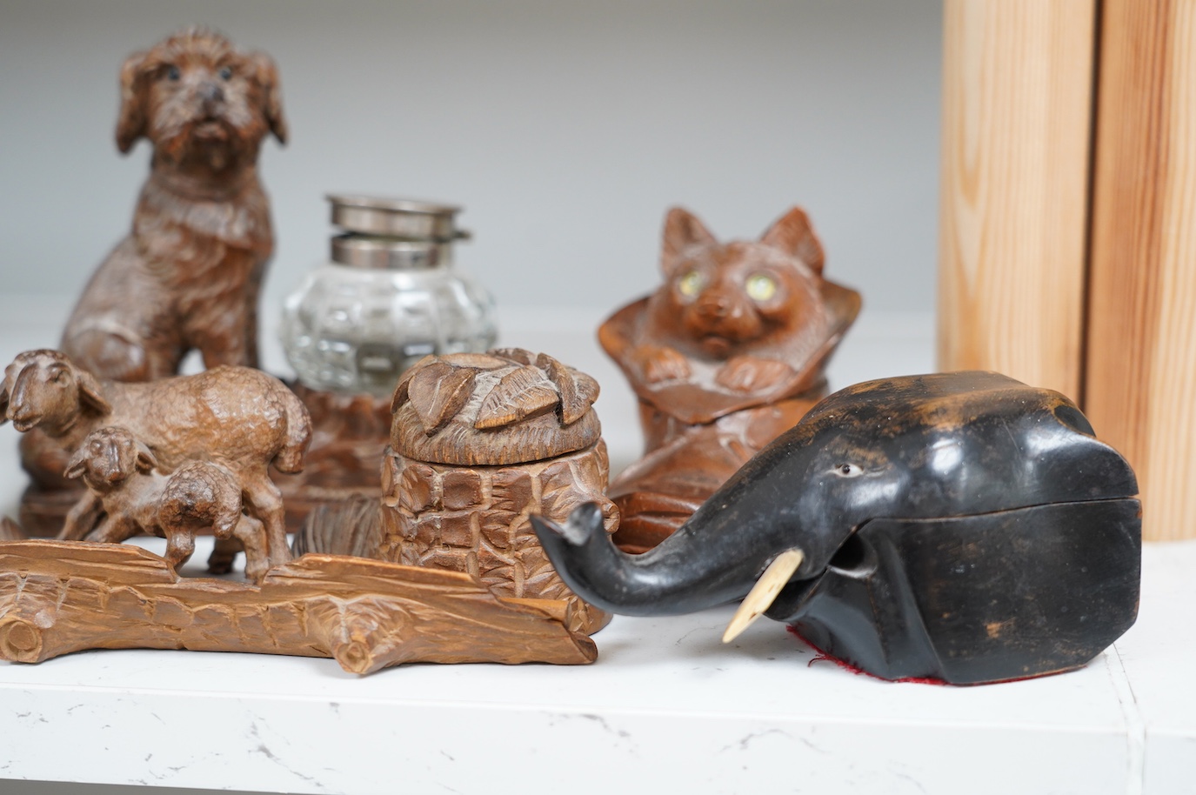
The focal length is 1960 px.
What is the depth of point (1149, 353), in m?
0.544
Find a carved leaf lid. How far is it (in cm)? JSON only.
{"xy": [493, 408], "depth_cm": 46.3}
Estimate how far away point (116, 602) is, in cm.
46.4
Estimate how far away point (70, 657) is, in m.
0.467
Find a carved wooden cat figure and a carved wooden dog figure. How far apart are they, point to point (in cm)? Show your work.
Carved wooden cat figure: pixel (720, 361), depth ≈ 56.6 cm
Carved wooden dog figure: pixel (187, 216), depth ≈ 58.4 cm
Gap in the image plane ≈ 16.4 cm
Depth gap = 58.4 − 56.6 = 1.8 cm
Total distance = √(gap in the image plane² + depth gap²) = √(16.4² + 1.8²) = 16.5 cm
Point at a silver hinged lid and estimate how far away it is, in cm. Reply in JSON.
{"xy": [395, 217], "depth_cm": 59.5}
